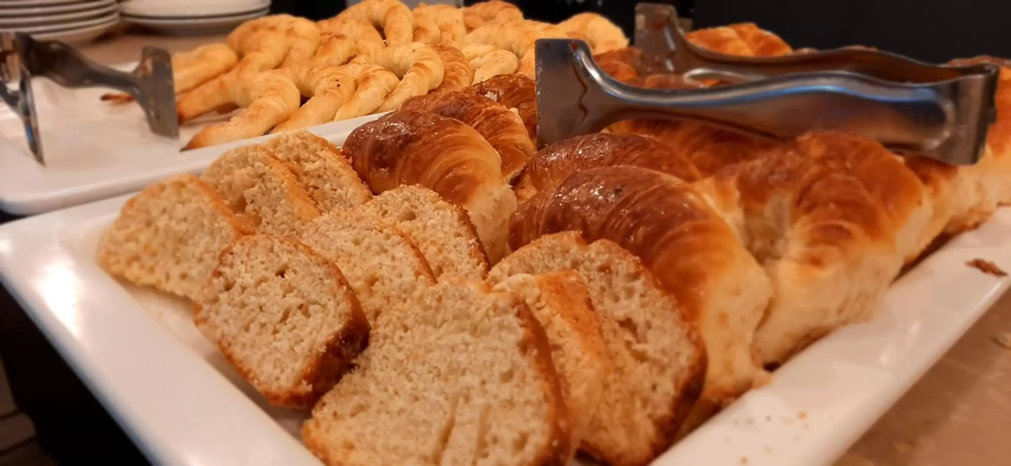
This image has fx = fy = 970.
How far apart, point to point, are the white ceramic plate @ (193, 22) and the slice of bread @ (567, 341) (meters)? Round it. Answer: around 0.88 m
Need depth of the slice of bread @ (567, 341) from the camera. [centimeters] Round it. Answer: around 35 cm
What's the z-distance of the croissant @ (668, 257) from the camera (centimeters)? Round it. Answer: around 36 cm
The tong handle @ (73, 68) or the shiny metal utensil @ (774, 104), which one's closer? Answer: the shiny metal utensil
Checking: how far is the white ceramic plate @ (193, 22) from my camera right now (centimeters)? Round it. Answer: around 109 cm
